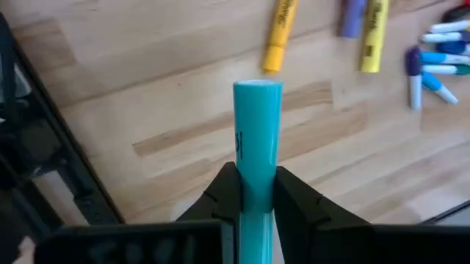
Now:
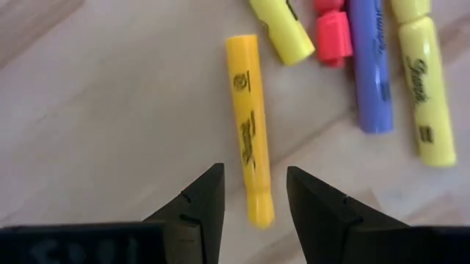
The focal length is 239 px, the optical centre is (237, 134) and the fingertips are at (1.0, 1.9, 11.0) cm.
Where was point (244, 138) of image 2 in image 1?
[285, 5]
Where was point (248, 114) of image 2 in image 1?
out of view
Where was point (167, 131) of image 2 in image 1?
out of view
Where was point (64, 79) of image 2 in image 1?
out of view
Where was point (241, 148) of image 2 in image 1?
[280, 10]
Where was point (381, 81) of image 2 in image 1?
[362, 4]
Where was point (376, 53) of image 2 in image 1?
out of view
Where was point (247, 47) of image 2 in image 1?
out of view
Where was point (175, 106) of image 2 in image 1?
out of view
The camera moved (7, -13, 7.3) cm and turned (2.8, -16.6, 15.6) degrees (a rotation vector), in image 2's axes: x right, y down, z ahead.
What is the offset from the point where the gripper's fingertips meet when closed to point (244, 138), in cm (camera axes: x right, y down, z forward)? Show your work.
In image 1: (285, 5)
Lens distortion: small
With the camera's turn undone = (285, 5) rotated by (-2.8, 16.6, -15.6) degrees = (321, -8)
Shift in y = -8 - 138 = -146 px
Pixels from centre = -8 - 134 = -142 px
Depth = (focal length · move down - pixels from centre · move ahead) / shift = (239 · (-13) - (-142) · 7.3) / (-146) = (-3107 - (-1036.6)) / (-146) = -2070.4 / (-146) = 14.2 cm
Right of the camera = (x - centre x) · depth / focal length = (244 - 237) · 14.2 / 239 = 0.4 cm
Down from the camera = (y - centre y) · depth / focal length = (138 - 134) · 14.2 / 239 = 0.2 cm
Offset = (right, down, depth) - fingertips = (0.4, 0.2, 14.2) - (1.0, 1.9, 11.0) = (-0.6, -1.7, 3.2) cm
Between the fingers? no
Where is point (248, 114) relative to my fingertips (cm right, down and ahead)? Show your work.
In image 1: out of view, so can't triangulate
Depth by eye ≈ 13.3 cm
Right of the camera = (x - centre x) · depth / focal length = (248 - 237) · 13.3 / 239 = 0.6 cm
Down from the camera = (y - centre y) · depth / focal length = (114 - 134) · 13.3 / 239 = -1.1 cm
Offset = (right, down, depth) - fingertips = (0.6, -1.1, 13.3) - (1.0, 1.9, 11.0) = (-0.4, -3.0, 2.3) cm
Between the fingers? no
